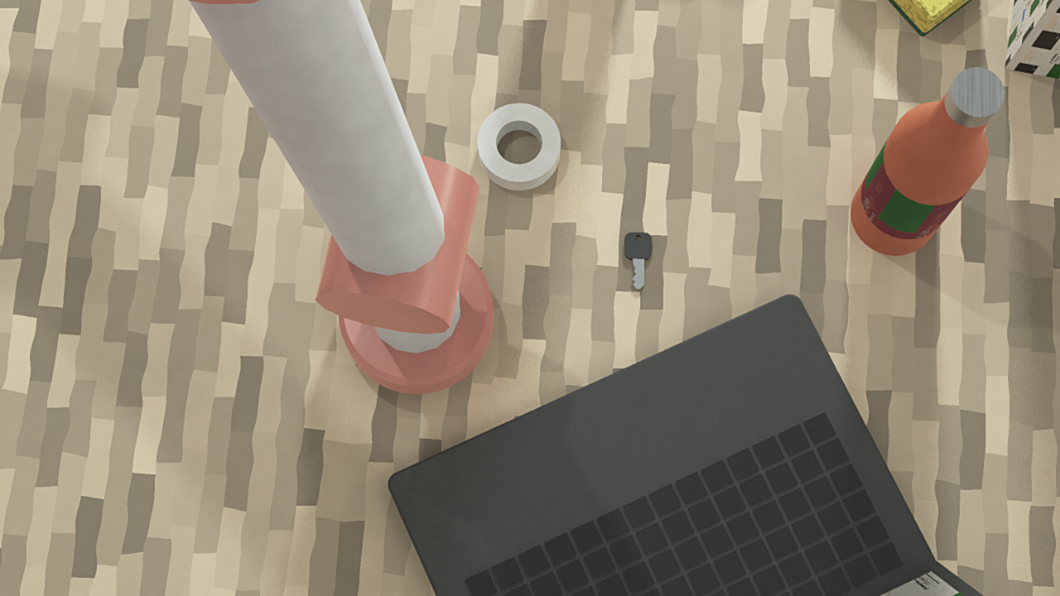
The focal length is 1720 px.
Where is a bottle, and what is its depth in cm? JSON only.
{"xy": [927, 165], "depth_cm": 103.5}
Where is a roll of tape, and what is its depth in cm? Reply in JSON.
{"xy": [514, 122], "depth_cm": 119.1}
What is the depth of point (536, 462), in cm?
113.6
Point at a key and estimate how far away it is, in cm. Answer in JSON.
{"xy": [638, 254], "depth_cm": 118.1}
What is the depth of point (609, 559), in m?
1.119
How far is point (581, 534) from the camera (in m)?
1.123
